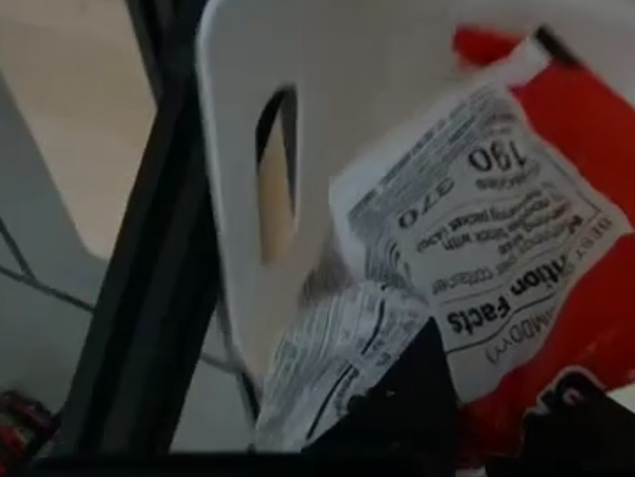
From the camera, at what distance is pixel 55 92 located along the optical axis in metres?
0.296

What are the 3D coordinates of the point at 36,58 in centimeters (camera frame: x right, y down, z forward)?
(-12.6, -8.2, 28.5)

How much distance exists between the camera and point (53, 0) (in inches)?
9.93

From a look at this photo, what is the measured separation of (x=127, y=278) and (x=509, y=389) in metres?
0.099

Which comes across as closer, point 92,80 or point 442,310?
point 442,310

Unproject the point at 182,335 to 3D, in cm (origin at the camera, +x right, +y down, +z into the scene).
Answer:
(-3.3, 2.4, 14.9)

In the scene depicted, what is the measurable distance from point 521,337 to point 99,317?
10.5cm

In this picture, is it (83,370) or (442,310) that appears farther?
(83,370)

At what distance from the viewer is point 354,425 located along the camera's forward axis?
64 millimetres

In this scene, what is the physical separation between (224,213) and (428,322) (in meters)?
0.075

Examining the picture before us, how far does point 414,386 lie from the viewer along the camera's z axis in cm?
7.3

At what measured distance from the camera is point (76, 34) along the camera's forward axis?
0.848 ft

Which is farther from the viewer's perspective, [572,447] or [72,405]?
[72,405]

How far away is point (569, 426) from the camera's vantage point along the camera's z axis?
0.196ft

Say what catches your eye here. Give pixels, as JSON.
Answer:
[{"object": "packet", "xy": [554, 268]}]

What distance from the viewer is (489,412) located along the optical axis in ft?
0.262

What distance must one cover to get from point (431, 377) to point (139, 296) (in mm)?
90

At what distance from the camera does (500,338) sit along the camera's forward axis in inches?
3.13
